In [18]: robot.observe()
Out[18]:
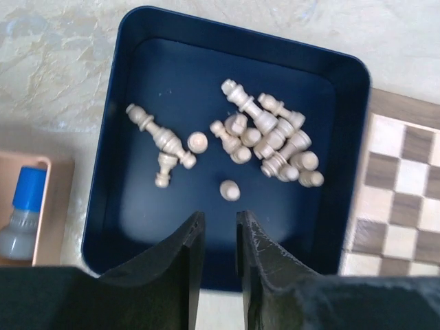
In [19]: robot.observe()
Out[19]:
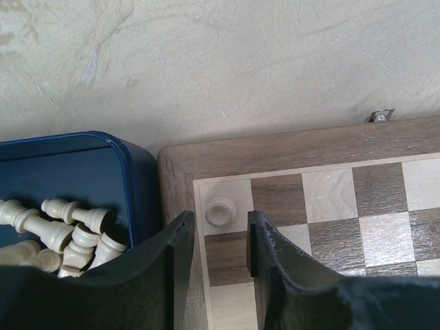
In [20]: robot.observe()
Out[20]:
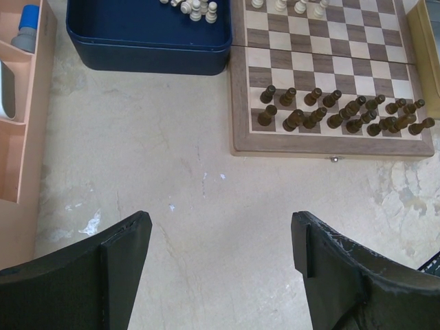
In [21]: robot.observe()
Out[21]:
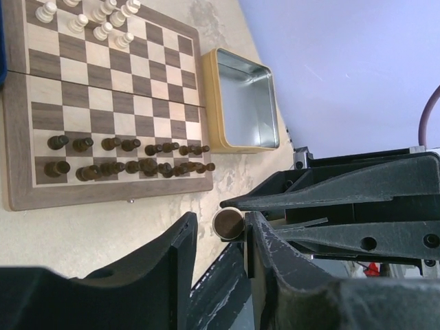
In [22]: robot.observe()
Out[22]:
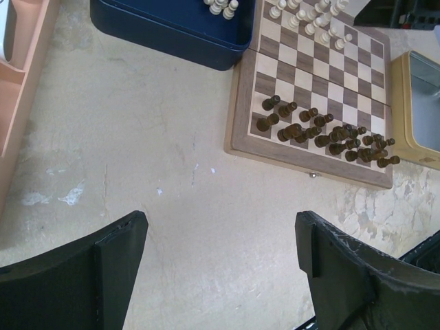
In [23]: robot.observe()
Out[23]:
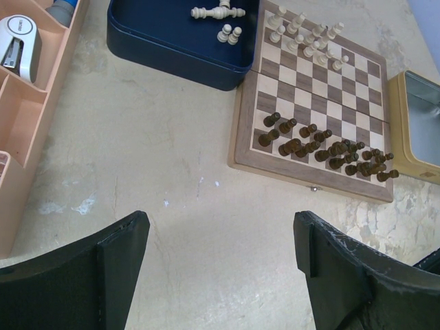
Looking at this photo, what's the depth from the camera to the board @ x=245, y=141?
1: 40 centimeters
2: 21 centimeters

1

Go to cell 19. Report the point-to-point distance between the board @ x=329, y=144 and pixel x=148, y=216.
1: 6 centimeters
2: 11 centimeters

2

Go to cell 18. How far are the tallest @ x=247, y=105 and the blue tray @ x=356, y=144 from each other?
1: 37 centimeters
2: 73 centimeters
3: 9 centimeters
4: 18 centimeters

3

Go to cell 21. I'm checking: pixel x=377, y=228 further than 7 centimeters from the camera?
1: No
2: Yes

2

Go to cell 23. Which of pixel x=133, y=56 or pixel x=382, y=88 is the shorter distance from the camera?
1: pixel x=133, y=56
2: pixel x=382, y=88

1

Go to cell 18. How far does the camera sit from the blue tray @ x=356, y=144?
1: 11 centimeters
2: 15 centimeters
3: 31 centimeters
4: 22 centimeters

4

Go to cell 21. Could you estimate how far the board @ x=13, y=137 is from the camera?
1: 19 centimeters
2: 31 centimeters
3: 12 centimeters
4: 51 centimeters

2

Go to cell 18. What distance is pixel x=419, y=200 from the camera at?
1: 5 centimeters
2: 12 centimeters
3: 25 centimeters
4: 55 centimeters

3

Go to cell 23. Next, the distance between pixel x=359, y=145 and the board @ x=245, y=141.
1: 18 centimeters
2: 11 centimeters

1

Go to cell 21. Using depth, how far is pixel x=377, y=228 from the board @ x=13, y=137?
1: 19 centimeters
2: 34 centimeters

2

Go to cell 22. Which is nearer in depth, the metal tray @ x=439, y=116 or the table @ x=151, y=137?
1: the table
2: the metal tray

1

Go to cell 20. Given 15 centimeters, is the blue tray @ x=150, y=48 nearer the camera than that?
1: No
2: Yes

1

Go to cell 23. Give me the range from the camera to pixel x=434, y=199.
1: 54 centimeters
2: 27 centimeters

1

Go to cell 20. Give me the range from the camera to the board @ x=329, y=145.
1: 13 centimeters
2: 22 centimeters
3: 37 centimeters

3

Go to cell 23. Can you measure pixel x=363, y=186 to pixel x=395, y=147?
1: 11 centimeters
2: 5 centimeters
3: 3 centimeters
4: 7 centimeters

1

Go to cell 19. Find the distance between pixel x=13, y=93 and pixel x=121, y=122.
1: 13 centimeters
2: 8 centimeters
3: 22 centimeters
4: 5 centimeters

2

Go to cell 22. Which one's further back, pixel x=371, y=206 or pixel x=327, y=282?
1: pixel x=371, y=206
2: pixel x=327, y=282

1

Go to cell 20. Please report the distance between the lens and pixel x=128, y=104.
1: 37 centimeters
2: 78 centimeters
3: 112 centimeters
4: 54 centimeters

1

